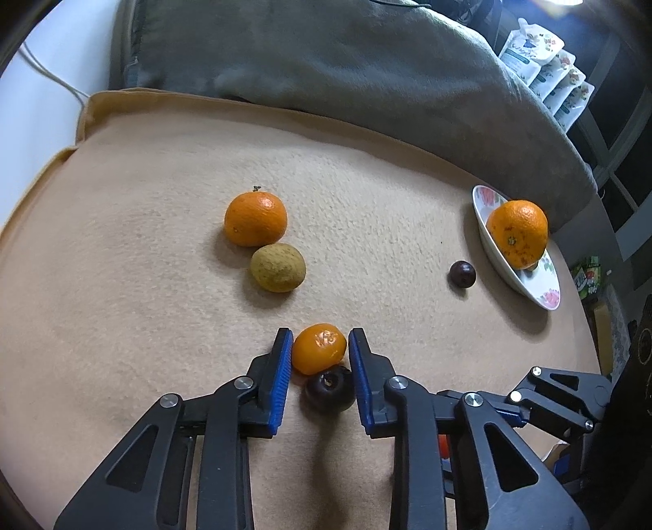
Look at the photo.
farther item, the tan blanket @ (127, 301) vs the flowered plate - the flowered plate
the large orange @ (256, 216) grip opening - 4 cm
